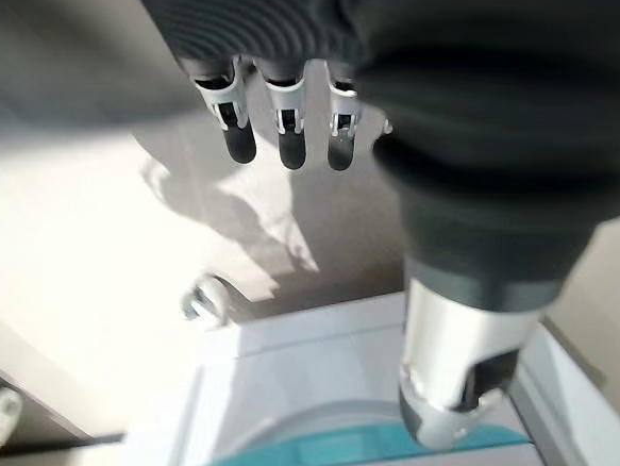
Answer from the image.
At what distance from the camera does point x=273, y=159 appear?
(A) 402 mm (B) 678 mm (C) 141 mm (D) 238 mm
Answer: (B) 678 mm
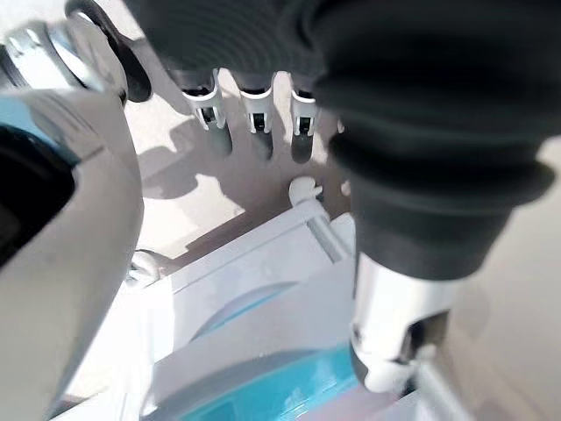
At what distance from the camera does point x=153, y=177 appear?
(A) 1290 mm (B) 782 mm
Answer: (B) 782 mm
